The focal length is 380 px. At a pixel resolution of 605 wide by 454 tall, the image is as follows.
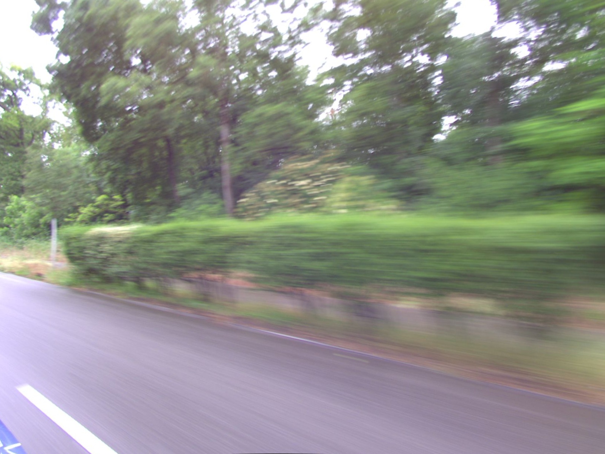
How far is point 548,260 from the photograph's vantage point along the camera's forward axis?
3.75 meters

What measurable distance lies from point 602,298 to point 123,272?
28.9 ft

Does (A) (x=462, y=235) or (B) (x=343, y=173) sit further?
(B) (x=343, y=173)

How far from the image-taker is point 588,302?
3929 millimetres

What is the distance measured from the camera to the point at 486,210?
10.6 metres

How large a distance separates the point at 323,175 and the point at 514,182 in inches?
244

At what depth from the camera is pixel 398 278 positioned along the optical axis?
470 centimetres

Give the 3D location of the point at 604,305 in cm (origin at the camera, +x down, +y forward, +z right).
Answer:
(77, 399, 304)

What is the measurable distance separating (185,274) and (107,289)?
3509 millimetres

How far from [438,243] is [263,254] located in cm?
269

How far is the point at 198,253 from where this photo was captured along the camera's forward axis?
7.05 m

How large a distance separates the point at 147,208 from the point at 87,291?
1165 centimetres

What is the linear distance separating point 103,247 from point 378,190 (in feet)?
28.9

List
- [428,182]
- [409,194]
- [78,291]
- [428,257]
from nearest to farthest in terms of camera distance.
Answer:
[428,257]
[78,291]
[428,182]
[409,194]

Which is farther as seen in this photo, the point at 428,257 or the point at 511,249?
the point at 428,257

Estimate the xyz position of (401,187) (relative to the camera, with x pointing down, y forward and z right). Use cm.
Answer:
(-141, 1410, 362)

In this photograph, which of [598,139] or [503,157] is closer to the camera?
[598,139]

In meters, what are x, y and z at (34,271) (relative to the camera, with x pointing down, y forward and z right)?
(1.67, 14.19, -10.46)

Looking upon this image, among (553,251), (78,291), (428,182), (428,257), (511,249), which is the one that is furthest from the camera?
(428,182)

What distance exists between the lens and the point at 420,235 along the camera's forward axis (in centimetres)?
454

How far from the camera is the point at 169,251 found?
25.1ft

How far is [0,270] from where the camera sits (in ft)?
52.9

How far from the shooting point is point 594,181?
9.29 meters
